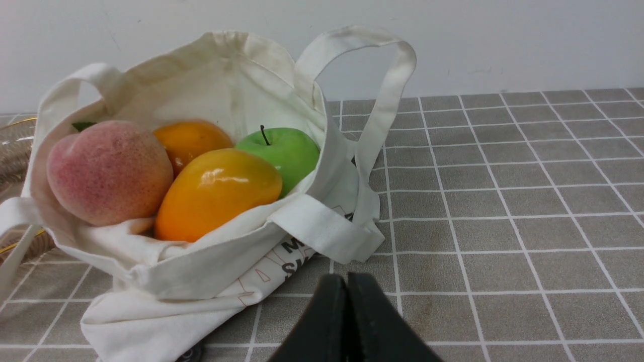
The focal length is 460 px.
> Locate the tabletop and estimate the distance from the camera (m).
<503, 200>, 0.384 m
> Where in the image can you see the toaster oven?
Not in the image
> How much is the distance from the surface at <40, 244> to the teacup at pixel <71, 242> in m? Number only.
No teacup in this image
